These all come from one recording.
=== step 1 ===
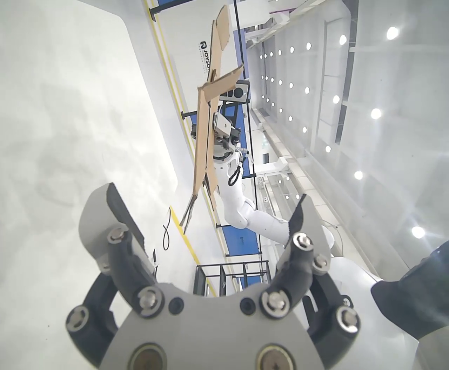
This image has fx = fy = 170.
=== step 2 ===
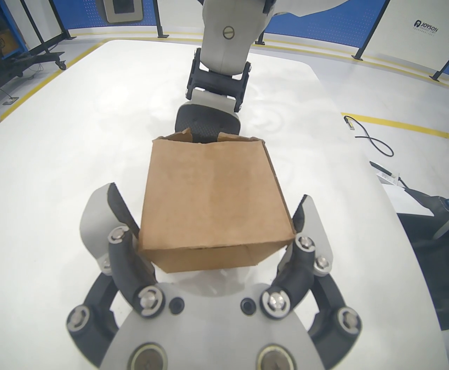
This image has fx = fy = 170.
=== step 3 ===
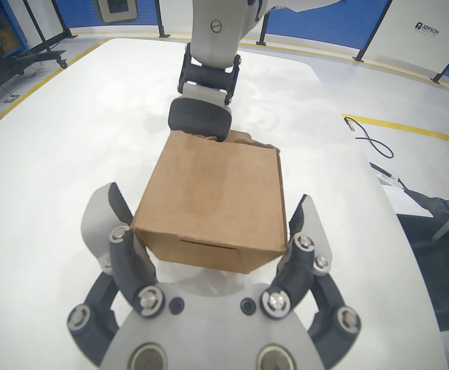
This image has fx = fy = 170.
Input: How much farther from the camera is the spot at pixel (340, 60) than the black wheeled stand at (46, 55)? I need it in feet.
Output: 2.2 ft
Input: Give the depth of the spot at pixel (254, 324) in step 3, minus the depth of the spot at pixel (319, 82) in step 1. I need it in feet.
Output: -14.4 ft
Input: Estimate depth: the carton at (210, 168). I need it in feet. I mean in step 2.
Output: 0.3 ft
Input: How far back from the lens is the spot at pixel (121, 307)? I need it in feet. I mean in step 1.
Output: 1.1 ft
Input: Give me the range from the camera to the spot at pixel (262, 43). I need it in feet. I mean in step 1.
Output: 18.5 ft
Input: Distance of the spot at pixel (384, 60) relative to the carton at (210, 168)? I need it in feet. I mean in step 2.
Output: 13.3 ft
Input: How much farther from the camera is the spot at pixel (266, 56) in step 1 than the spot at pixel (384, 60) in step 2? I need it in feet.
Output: 11.1 ft
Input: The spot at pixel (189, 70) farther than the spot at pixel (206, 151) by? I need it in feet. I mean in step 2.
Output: 0.8 ft
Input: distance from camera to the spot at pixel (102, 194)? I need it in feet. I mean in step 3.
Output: 0.3 ft
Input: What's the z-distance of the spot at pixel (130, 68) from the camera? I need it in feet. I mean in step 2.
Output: 1.2 ft
